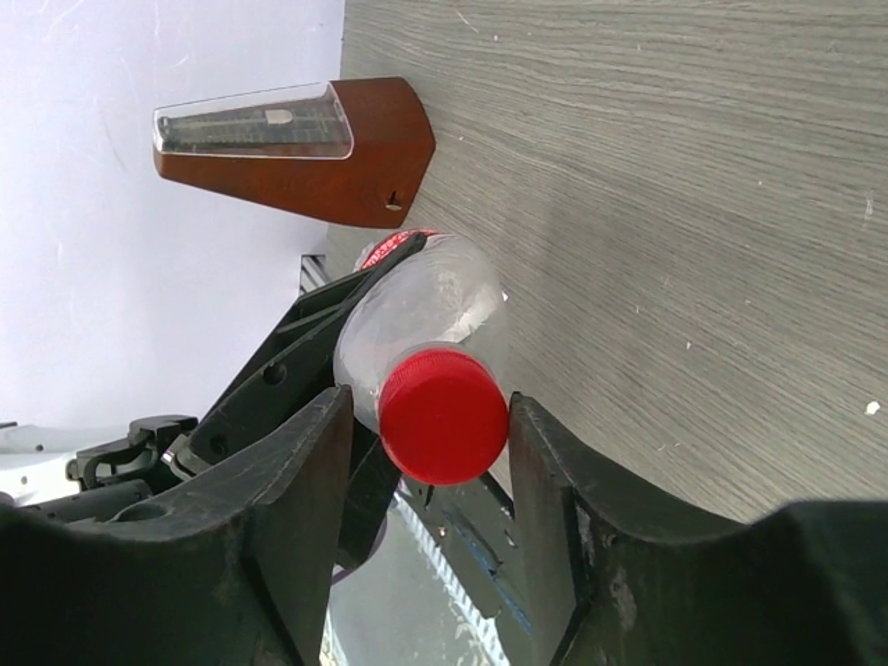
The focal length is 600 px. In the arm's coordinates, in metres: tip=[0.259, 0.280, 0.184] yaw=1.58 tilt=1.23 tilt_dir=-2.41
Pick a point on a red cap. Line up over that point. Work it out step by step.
Red cap: pixel (441, 401)
Spot straight below the gripper: (817, 359)
Gap right in the image ≈ 0.012 m (measured in the arm's xy plane; from this camera angle, the point appears left of the landing spot)
Gap up in the image ≈ 0.003 m
Image right, in the arm's axes = (cos(yaw), sin(yaw)) = (cos(1.58), sin(1.58)) = (-0.009, 1.000)
Image up, in the arm's axes = (-sin(yaw), cos(yaw)) = (-1.000, -0.009)
Move = gap right × image right + gap up × image up = 0.012 × (-0.009, 1.000) + 0.003 × (-1.000, -0.009) = (-0.003, 0.012) m
New position = tip + move = (0.259, 0.280) + (-0.003, 0.012) = (0.256, 0.292) m
Length of the move = √((-0.003)² + 0.012²) = 0.012 m
Lined up before the move (within 0.02 m)? 0.012 < 0.02, so yes
